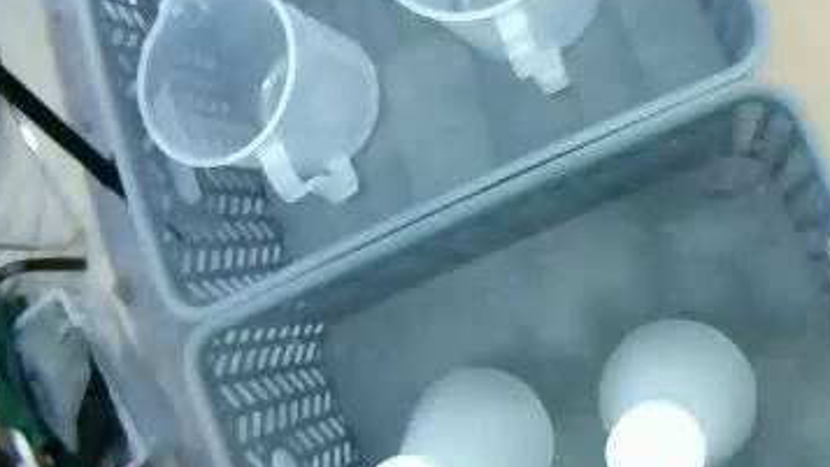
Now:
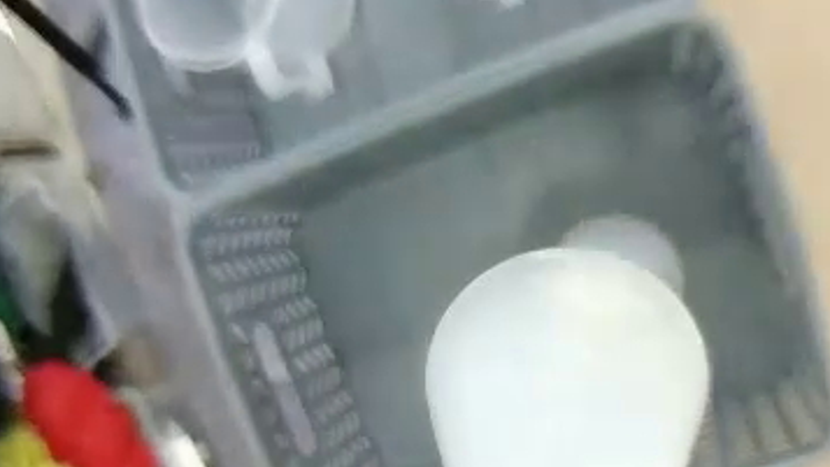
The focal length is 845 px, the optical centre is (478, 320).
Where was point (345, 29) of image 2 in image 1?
[369, 125]
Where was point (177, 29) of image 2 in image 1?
[183, 128]
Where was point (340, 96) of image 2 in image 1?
[366, 198]
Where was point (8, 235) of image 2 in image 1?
[31, 348]
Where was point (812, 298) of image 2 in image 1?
out of view
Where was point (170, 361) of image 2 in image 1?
out of view
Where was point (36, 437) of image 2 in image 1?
out of view
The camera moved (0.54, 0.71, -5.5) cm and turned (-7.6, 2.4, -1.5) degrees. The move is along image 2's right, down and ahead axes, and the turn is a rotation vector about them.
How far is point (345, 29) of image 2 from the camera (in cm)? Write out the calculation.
In image 1: (369, 125)
Lens distortion: too large to triangulate
Estimated depth ≈ 51.1 cm
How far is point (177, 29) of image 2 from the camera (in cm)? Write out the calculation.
In image 1: (183, 128)
Lens distortion: too large to triangulate
Estimated depth ≈ 44.4 cm
